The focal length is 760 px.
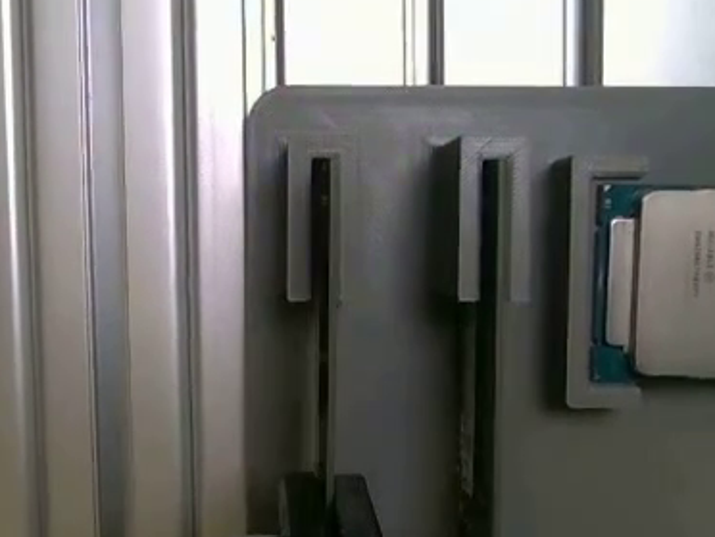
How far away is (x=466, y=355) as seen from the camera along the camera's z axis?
7.18 inches

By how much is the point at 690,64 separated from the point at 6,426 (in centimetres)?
19.4

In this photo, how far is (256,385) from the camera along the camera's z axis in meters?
0.184

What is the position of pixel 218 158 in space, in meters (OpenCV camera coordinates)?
(-0.035, -0.027, 0.185)

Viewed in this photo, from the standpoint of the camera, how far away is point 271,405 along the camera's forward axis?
18.4cm

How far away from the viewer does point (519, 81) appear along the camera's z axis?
195 millimetres

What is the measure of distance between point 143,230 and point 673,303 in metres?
0.124

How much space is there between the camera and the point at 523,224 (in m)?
0.178

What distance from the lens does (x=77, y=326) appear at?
183mm

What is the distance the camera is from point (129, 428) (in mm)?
185

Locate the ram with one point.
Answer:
[321,316]

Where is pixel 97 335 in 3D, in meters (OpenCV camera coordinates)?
(-0.066, 0.017, 0.184)

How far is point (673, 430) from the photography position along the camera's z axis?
19.3 centimetres

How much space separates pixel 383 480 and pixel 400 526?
0.039 ft

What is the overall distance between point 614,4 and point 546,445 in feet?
0.361

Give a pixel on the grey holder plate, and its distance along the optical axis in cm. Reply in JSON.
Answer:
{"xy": [394, 393], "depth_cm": 18.5}
